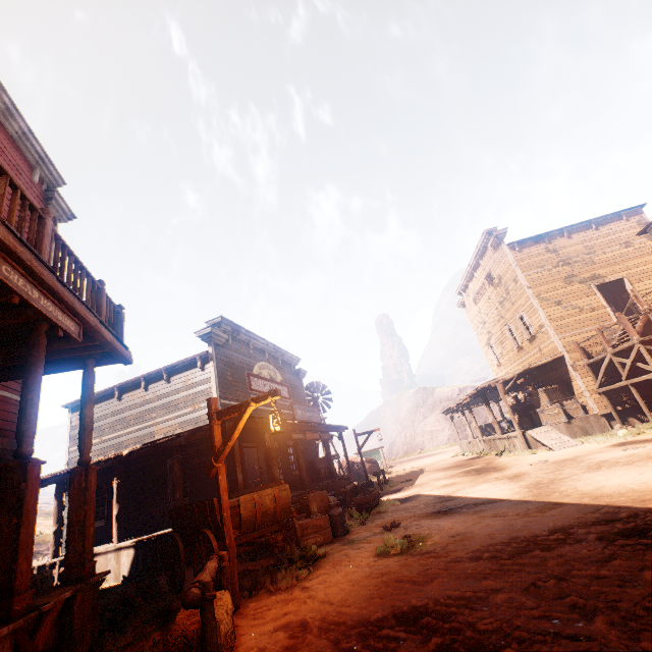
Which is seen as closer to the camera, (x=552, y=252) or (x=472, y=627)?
(x=472, y=627)

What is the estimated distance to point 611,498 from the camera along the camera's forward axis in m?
5.82

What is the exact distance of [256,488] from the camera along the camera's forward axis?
8.06 m

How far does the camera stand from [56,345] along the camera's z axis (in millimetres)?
5758

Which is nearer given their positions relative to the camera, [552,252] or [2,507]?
[2,507]

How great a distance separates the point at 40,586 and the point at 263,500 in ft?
21.9

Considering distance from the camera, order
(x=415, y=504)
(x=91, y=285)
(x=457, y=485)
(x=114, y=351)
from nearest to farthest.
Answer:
(x=91, y=285) < (x=114, y=351) < (x=415, y=504) < (x=457, y=485)

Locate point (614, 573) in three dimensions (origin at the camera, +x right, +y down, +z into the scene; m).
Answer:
(3.01, 2.57, 3.39)

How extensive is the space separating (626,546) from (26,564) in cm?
712

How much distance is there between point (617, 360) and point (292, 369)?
16868 mm

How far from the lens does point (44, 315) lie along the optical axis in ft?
13.6

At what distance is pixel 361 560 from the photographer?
5930mm

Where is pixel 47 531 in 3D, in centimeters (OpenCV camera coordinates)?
(-2634, 1940, 3081)

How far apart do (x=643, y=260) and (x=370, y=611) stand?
919 inches

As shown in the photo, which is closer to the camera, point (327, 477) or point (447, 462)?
point (327, 477)

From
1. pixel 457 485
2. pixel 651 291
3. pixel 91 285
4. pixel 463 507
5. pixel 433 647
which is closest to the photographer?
pixel 433 647

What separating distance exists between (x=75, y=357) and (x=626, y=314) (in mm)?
29840

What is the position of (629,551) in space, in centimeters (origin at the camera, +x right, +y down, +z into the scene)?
(349, 260, 376)

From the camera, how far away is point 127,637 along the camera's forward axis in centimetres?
512

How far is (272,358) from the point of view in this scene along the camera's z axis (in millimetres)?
19469

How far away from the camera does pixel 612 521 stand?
4.78 meters

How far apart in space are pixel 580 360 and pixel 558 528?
15.2 metres

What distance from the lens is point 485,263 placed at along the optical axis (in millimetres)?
22703
